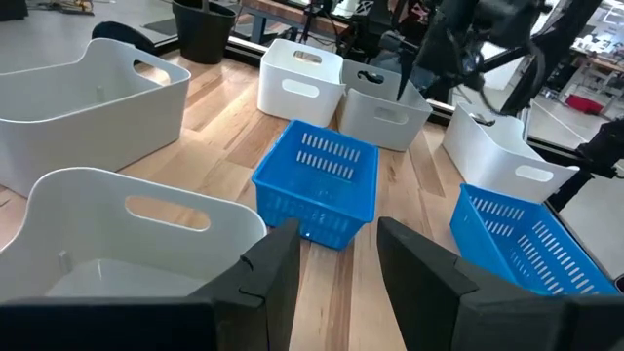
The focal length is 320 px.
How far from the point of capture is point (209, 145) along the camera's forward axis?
387 millimetres

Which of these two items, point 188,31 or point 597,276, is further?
point 188,31

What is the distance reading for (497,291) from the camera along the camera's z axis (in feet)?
0.192

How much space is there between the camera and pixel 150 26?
271.6 centimetres

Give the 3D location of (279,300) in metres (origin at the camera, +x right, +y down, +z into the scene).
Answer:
(-0.007, 0.026, 0.067)

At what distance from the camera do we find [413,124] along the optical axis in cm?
48.6

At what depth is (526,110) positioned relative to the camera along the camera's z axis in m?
0.611

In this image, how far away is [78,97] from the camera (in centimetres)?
36.9

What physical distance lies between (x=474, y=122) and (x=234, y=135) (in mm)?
365

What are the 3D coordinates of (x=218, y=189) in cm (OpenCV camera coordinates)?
(-9.9, 1.2, 32.7)

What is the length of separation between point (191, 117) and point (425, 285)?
42.3cm

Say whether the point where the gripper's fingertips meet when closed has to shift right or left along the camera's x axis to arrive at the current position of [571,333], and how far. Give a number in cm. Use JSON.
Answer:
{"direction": "right", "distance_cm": 2.0}

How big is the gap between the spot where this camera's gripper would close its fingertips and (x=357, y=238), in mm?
219

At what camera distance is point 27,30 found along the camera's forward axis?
214.4 cm

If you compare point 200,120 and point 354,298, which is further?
point 200,120

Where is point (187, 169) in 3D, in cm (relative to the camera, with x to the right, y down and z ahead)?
(-13.7, -1.0, 34.0)

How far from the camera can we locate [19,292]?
0.183 meters

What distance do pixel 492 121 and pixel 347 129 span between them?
303 mm

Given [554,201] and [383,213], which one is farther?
[554,201]

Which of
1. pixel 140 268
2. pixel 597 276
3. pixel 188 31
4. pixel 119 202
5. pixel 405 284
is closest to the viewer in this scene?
pixel 405 284

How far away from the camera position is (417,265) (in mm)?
75

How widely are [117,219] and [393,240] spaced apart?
0.672 feet

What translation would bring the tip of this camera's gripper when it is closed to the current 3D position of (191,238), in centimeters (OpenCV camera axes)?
(-9.7, 2.4, 11.3)

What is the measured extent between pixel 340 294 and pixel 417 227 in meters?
0.147

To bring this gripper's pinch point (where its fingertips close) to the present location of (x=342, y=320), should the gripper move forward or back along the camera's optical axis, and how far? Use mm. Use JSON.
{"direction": "forward", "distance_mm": 135}

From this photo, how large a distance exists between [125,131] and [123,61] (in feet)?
0.476

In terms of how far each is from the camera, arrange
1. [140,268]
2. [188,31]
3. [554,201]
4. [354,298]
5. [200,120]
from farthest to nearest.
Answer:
[554,201], [188,31], [200,120], [354,298], [140,268]
